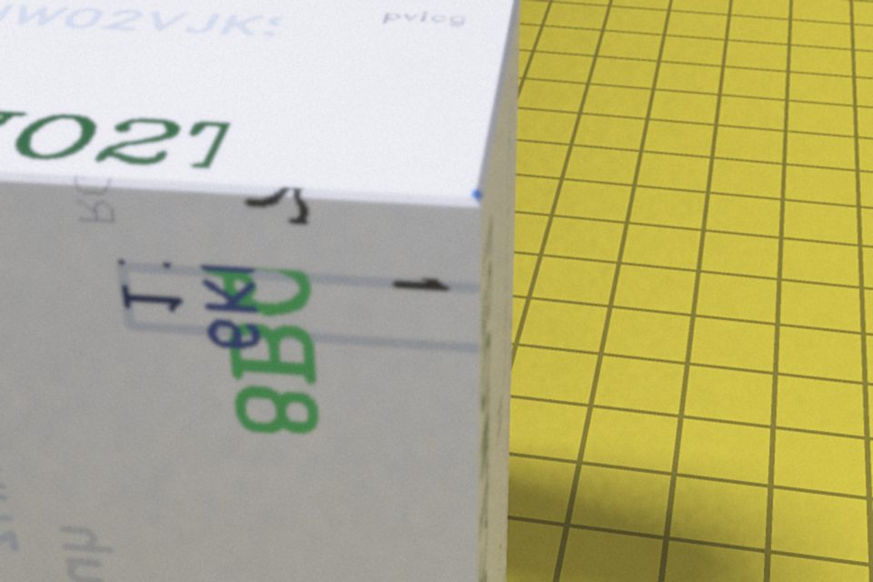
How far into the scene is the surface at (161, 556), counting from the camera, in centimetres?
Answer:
Depth: 21.4 centimeters.
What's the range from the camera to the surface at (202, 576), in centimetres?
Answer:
That's 21.6 centimeters.
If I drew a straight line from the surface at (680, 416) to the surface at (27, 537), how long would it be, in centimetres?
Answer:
Just about 29.0 centimeters.
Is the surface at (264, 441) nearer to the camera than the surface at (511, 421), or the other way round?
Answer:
The surface at (264, 441) is closer.
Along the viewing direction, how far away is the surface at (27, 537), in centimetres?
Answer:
It's about 21.5 centimeters away.
